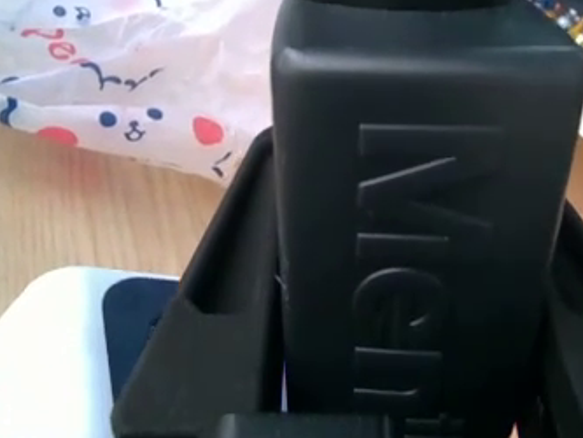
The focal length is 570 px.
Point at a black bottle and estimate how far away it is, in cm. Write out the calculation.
Position in the image: (429, 83)
Opposite edges: (276, 122), (569, 163)
Span in pixels = √((569 - 276)² + (163 - 122)²) = 296 px
True span ≈ 3.4 cm
Depth = focal length × true span / span in pixels = 570 × 3.4 / 296 = 6.5 cm
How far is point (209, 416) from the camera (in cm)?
6.6
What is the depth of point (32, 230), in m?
0.219
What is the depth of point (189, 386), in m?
0.069
